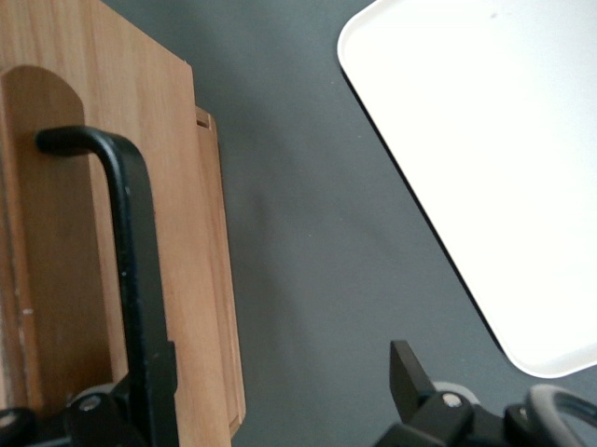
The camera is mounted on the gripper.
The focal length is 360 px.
From where this photo was taken, how far away is the handle at column 150, row 351? I need it in inches.
roughly 4.5 inches
Quick one: is the handle at column 150, row 351 leftward of the tool tip?
yes
